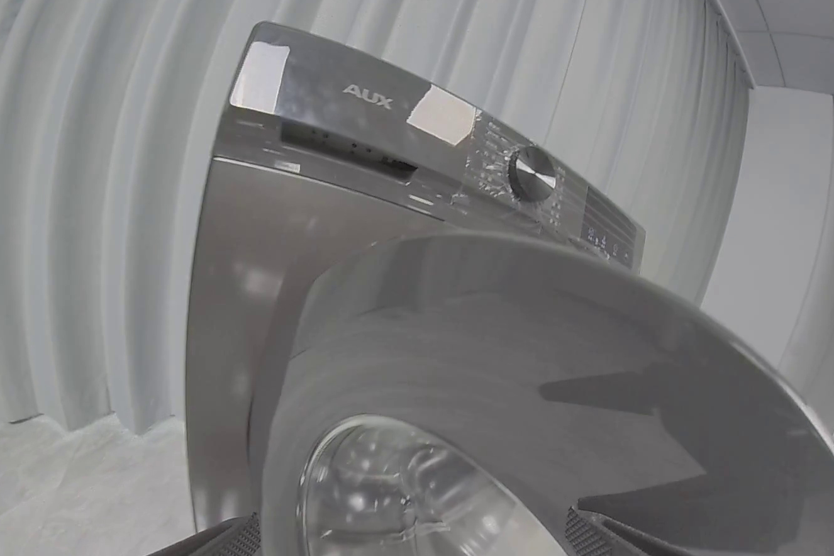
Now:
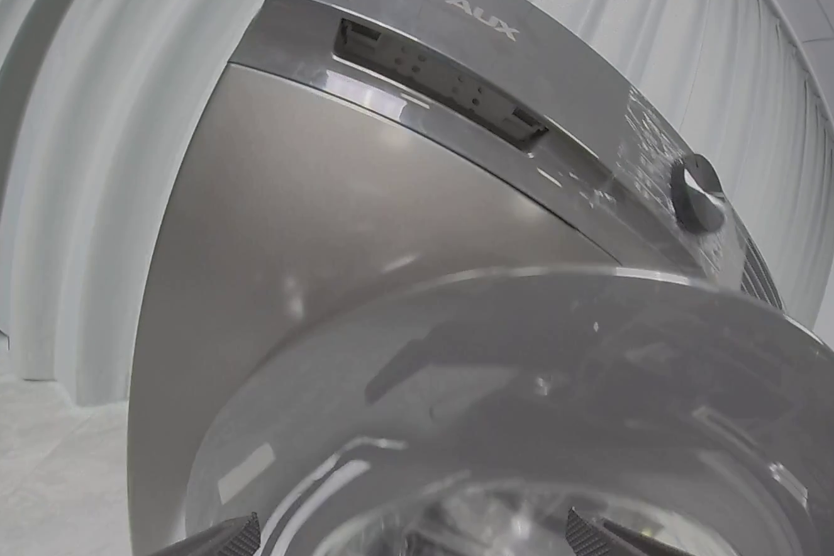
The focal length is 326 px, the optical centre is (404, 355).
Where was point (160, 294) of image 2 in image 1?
[195, 315]
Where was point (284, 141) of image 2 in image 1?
[257, 208]
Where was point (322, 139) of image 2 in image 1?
[280, 202]
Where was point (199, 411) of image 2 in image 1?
[234, 381]
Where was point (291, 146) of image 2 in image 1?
[262, 210]
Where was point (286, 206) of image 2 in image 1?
[267, 247]
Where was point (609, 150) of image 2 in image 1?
[458, 166]
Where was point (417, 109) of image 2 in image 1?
[333, 172]
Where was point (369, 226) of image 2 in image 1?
[318, 249]
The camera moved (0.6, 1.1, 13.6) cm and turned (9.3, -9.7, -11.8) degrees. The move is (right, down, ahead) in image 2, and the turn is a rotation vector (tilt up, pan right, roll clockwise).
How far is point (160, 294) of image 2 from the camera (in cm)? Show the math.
In image 1: (195, 315)
Lens distortion: too large to triangulate
Estimated depth: about 16.0 cm
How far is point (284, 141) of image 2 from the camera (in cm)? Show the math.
In image 1: (257, 208)
Lens distortion: too large to triangulate
Estimated depth: about 14.5 cm
